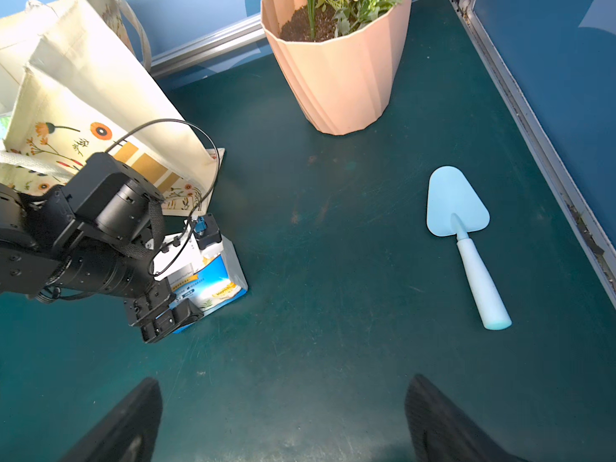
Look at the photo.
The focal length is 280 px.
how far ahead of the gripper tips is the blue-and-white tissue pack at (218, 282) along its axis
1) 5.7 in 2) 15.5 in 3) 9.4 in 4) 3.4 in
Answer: 3) 9.4 in
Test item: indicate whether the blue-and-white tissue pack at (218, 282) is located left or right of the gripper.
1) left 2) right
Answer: 1) left
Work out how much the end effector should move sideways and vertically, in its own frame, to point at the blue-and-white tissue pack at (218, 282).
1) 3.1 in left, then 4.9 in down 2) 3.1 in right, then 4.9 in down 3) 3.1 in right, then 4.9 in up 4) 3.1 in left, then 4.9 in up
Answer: 1) 3.1 in left, then 4.9 in down
